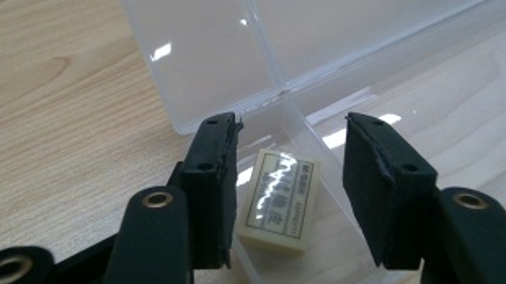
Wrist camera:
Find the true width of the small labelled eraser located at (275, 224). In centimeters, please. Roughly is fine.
Something like 2 cm.

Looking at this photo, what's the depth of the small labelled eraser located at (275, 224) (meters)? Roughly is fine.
The depth is 0.12 m.

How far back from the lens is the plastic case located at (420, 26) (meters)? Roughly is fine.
It's roughly 0.16 m from the lens.

